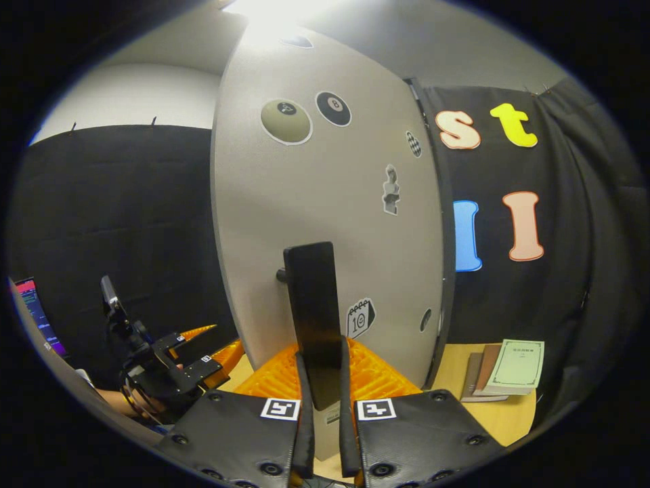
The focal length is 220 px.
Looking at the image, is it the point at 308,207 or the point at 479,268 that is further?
the point at 479,268

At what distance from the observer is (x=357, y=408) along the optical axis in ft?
0.188

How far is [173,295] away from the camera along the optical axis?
2.148 feet

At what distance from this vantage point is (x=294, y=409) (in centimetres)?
5.6

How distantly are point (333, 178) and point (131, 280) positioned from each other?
2.610 ft

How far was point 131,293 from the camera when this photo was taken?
0.530m

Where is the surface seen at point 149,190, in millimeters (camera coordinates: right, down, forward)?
(-633, -243, 609)

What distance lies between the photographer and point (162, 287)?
0.629 meters

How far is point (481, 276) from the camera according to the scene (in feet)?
2.078

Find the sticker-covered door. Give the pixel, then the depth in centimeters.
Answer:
[326,203], 15.0 centimeters

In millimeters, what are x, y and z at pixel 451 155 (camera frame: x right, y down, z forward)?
(425, -351, 618)

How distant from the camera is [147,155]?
0.583 meters

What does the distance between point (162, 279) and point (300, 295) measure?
0.782m

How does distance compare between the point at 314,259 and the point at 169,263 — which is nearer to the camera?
the point at 314,259

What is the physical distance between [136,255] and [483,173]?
3.962 ft

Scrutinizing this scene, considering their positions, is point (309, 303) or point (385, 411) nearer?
point (385, 411)

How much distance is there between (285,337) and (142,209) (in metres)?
0.815

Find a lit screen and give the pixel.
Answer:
(38, 316)

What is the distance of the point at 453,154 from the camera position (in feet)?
2.012
